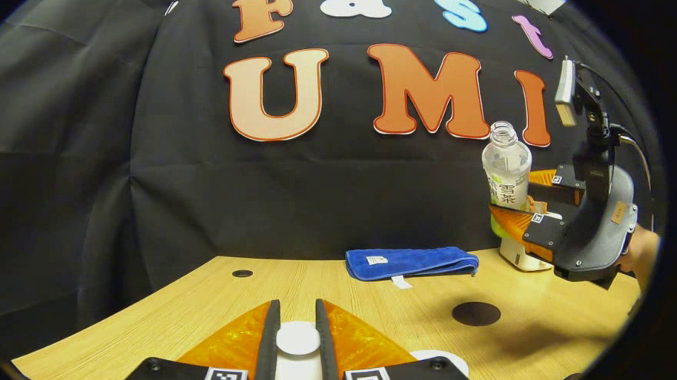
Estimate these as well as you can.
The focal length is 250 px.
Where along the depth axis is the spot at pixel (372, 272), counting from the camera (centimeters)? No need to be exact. Approximately 59 centimeters.
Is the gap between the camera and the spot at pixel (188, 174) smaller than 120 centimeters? Yes.
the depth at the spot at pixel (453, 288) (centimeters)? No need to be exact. That's 48 centimeters.
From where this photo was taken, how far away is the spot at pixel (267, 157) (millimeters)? It's 664 millimeters away.
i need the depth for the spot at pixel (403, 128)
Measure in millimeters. 657 millimeters, roughly.
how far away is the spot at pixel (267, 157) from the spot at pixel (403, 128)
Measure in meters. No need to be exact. Straight line: 0.39 meters.
